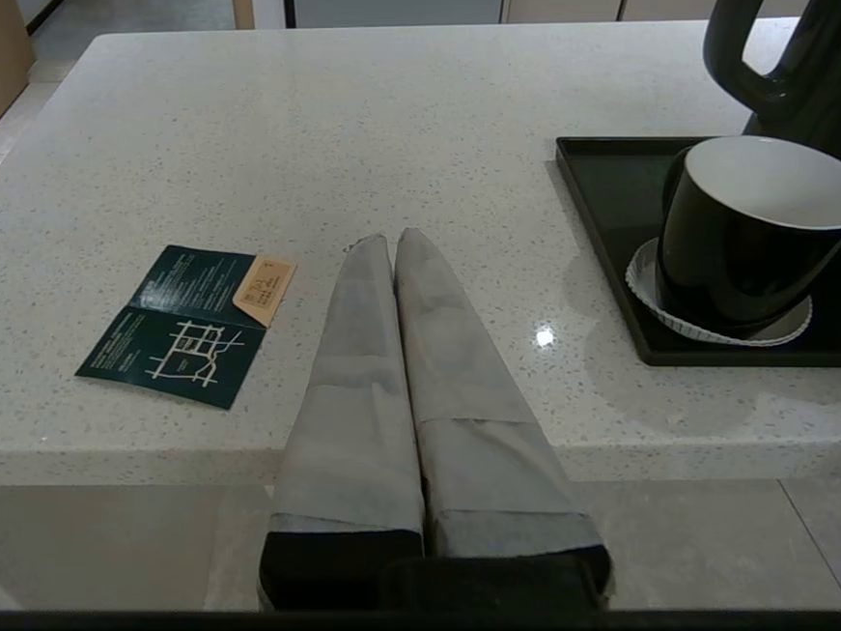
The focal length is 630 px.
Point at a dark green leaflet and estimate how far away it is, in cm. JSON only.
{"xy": [183, 328], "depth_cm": 39.1}
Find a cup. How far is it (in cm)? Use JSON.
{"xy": [753, 226], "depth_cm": 30.7}
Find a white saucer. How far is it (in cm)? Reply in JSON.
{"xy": [779, 328], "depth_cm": 36.3}
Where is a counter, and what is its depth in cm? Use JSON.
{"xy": [343, 110], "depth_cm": 60.4}
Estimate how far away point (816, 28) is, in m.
0.373
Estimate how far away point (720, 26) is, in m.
0.379
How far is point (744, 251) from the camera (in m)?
0.318
